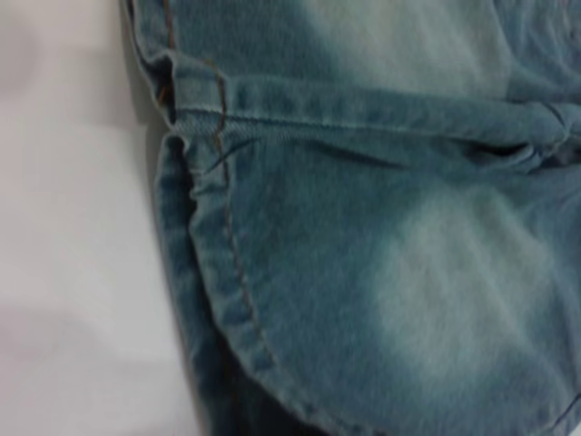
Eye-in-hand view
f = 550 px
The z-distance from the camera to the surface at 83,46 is 17.1 cm.
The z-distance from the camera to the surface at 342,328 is 22.1 cm.
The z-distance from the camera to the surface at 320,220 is 22.1 cm.
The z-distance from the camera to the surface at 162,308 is 17.5 cm.
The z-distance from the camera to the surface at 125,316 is 16.6 cm.
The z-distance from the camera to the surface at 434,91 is 30.3 cm.
